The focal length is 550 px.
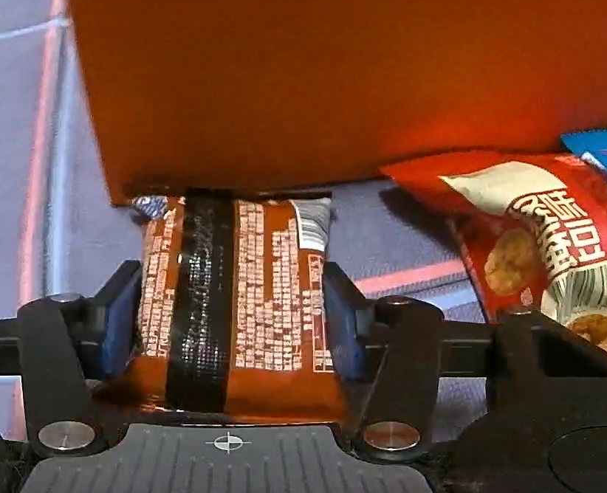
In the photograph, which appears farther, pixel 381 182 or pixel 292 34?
pixel 381 182

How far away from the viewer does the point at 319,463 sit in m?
0.065

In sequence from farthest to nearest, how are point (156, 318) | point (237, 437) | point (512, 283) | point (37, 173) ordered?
point (37, 173) > point (512, 283) > point (156, 318) > point (237, 437)

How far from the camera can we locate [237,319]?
0.418 feet

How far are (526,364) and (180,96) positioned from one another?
0.116 m

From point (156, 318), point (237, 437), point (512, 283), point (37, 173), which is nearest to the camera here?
point (237, 437)

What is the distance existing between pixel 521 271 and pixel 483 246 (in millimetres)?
21

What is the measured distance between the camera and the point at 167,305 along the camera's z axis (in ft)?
0.413

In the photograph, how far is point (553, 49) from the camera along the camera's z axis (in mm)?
169

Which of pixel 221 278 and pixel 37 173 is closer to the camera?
pixel 221 278

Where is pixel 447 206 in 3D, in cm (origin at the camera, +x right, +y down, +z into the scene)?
(4.8, -1.2, 17.9)

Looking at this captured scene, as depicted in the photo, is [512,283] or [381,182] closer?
[512,283]

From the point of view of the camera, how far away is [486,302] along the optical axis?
17.8cm

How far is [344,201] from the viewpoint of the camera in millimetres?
200

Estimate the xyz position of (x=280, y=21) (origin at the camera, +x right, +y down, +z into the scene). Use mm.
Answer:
(-5, -59, 136)

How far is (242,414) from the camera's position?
0.122 meters

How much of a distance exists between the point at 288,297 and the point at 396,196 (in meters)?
0.088

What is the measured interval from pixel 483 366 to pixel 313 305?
0.158ft

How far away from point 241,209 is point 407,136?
75mm

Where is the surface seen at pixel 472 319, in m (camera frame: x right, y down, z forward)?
(0.057, 0.026, 0.179)

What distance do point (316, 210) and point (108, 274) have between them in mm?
71

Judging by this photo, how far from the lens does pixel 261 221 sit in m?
0.144

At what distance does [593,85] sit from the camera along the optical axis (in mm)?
192
